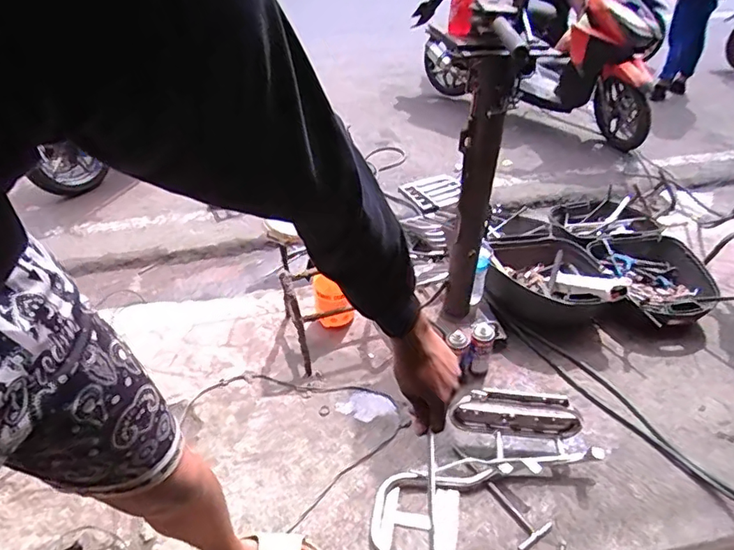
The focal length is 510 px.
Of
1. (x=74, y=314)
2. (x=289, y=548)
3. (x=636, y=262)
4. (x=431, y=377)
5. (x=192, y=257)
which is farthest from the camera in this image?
(x=192, y=257)

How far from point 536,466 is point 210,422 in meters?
0.89

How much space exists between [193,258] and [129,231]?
0.40 m

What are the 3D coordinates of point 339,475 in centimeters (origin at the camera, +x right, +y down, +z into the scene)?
(-7.1, 51.7, 131.1)

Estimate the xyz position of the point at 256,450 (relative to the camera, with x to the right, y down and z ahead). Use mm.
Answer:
(-296, 473, 1370)

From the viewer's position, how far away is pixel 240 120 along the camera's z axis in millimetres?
304

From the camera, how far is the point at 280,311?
5.933 ft

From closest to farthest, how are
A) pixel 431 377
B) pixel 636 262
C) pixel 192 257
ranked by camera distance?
pixel 431 377
pixel 636 262
pixel 192 257

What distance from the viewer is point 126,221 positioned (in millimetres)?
2459

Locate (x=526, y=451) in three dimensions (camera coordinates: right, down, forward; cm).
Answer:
(41.5, 46.0, 132.7)

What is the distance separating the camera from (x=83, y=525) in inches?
47.93

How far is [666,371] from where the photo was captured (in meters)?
1.54

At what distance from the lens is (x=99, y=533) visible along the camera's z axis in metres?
1.19

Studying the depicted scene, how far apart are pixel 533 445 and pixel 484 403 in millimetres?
185

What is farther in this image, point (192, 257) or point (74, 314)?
point (192, 257)

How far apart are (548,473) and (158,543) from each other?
3.116 feet

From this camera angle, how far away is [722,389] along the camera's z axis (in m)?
1.47

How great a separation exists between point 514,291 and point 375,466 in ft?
2.36

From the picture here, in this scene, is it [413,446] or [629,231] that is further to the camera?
[629,231]

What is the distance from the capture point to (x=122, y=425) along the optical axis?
591mm

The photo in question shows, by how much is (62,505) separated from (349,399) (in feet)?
2.50

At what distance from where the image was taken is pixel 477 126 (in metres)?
1.29
